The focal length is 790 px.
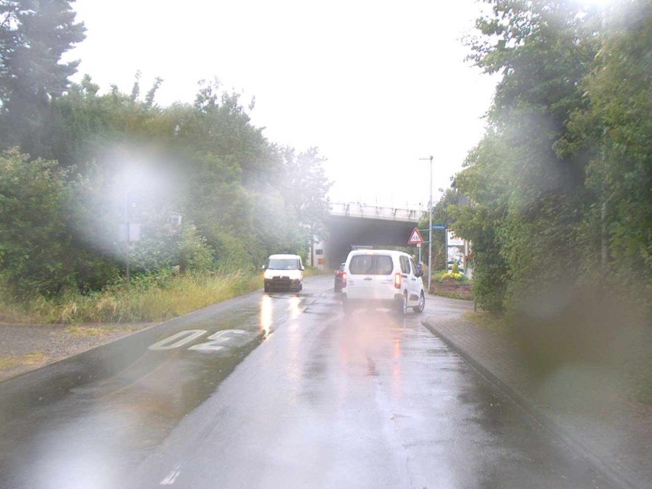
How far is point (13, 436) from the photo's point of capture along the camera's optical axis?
1820cm

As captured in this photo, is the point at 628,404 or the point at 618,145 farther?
the point at 618,145

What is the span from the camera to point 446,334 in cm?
1566

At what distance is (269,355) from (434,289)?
1037 inches

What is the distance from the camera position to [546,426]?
728cm

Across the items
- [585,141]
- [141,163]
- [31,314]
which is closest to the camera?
[585,141]

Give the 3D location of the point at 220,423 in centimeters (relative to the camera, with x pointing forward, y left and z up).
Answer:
(750, 99, -160)

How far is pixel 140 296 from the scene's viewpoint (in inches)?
785

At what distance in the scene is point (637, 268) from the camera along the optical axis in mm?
8505

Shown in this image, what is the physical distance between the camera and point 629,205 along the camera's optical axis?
870 centimetres

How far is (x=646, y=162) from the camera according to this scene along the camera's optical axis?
7.99 metres

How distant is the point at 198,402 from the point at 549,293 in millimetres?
5959

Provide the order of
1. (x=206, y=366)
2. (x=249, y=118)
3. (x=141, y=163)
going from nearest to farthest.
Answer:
(x=141, y=163) < (x=206, y=366) < (x=249, y=118)

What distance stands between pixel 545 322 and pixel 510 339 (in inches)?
29.4

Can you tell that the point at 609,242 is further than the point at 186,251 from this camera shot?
No

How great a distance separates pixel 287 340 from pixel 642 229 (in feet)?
25.8

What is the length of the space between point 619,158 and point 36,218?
1426 centimetres

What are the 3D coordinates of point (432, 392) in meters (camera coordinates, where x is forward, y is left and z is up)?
(9.16, -1.25, -1.65)

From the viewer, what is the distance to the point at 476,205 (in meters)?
17.9

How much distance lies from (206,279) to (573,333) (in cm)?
2058

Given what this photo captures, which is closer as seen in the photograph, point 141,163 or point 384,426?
point 384,426

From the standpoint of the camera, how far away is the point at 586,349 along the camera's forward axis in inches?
412

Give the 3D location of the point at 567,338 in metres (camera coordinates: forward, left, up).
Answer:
(10.76, -3.35, -1.24)
